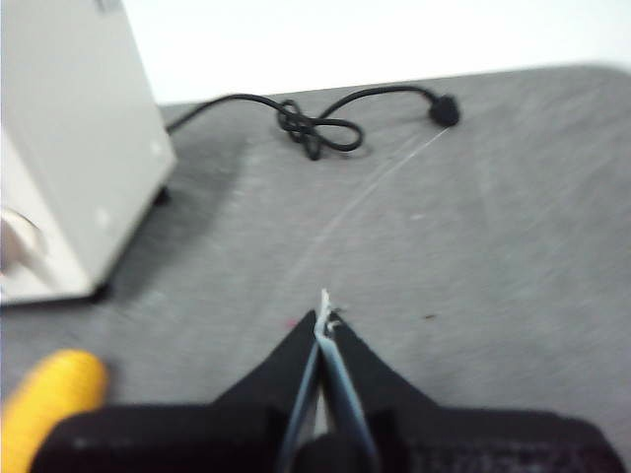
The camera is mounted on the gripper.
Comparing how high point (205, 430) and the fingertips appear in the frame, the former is lower.
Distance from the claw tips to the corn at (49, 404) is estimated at 18.5 centimeters.
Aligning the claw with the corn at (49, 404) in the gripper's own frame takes 14.3 centimeters left and 9.5 centimeters down.
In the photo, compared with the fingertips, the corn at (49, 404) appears lower.
